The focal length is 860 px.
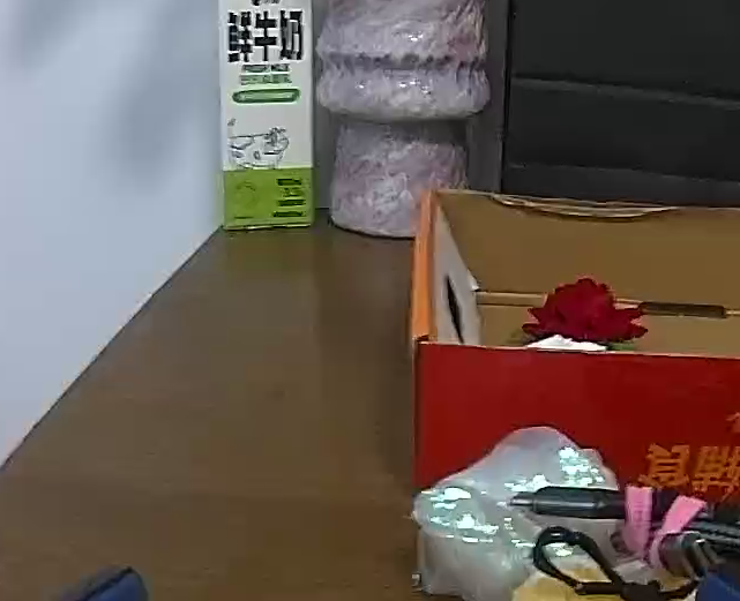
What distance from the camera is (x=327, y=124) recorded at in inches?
27.77

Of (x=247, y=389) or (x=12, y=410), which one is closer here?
(x=247, y=389)

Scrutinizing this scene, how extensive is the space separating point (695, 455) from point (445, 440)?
9.7 cm

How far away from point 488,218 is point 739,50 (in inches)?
10.12

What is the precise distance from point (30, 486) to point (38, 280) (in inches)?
22.52

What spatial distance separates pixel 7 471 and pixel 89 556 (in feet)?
0.270

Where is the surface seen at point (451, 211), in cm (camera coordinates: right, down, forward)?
(4.9, -5.4, 52.1)

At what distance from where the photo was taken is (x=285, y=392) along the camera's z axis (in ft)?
1.422

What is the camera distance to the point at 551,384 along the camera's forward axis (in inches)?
11.95

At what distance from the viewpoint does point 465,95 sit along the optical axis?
636 mm

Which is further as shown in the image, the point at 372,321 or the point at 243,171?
the point at 243,171

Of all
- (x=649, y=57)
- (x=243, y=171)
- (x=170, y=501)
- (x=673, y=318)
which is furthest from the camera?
(x=243, y=171)

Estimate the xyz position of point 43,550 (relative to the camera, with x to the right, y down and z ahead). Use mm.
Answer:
(-128, 95, 307)

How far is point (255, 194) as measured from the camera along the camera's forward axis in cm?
69.5

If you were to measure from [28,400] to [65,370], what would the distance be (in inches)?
2.76

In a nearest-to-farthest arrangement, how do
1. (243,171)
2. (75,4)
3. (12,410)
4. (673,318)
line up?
(673,318)
(243,171)
(75,4)
(12,410)

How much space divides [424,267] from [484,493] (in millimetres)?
145

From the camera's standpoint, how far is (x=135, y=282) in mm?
856

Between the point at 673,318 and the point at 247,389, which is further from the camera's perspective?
the point at 673,318

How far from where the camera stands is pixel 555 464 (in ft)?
0.836

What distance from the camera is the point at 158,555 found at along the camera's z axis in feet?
1.009

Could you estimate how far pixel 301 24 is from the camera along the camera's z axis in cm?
65.3

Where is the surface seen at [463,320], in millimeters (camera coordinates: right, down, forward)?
(48, 10, 444)
